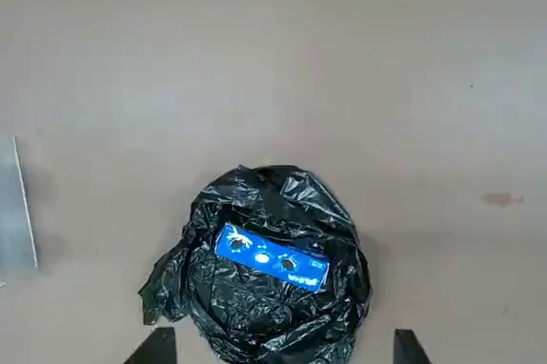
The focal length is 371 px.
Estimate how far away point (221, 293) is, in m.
0.66
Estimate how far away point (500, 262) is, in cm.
64.5
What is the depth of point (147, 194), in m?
0.63
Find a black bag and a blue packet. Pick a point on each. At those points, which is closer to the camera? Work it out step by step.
Black bag: at (276, 339), depth: about 65.2 cm
Blue packet: at (272, 257), depth: about 58.0 cm
Depths: 58.0 < 65.2
Closer: blue packet
